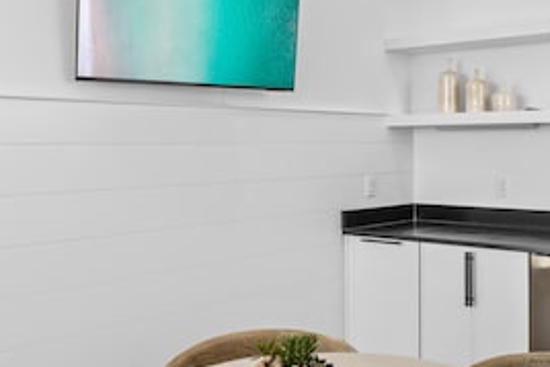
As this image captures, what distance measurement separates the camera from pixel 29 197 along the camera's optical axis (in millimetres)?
2704

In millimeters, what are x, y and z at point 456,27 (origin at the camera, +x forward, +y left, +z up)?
(3915, -1005, 869)

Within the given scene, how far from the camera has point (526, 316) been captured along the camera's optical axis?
3.07m

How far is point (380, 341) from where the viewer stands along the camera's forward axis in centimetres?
363

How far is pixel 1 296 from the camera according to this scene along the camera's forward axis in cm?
265

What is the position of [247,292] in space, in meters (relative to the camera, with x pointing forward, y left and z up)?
(3.35, 0.11, -0.48)

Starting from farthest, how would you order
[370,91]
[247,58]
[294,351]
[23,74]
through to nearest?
[370,91], [247,58], [23,74], [294,351]

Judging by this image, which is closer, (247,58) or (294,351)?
(294,351)

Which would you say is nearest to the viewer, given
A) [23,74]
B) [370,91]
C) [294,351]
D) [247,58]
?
[294,351]

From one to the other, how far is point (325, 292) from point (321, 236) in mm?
283

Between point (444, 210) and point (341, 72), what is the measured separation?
988mm

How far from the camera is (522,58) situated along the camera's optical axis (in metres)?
3.63

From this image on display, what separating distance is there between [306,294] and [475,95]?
1.34 metres

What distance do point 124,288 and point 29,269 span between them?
1.22ft

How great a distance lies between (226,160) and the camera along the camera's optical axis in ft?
10.7

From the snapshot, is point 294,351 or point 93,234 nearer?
point 294,351

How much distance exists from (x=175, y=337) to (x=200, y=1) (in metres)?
1.36

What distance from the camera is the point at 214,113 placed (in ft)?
10.6

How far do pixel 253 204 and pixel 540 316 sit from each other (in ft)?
4.50

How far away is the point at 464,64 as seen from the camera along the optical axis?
3.88m

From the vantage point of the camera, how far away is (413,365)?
6.11ft

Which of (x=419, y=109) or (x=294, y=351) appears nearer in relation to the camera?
(x=294, y=351)

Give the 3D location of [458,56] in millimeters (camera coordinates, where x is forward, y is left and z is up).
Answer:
(3902, -1012, 706)
